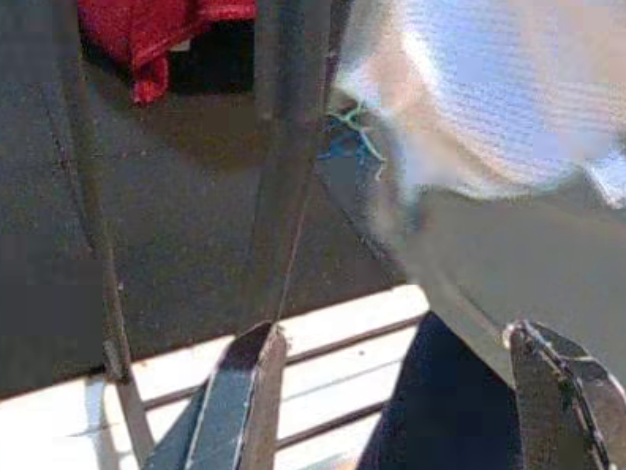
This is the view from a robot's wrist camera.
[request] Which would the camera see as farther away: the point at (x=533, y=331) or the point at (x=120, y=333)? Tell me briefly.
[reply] My answer is the point at (x=120, y=333).
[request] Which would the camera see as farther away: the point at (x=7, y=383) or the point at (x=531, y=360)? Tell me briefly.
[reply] My answer is the point at (x=7, y=383).
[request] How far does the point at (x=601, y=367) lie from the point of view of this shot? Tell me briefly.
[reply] 85 mm or so.
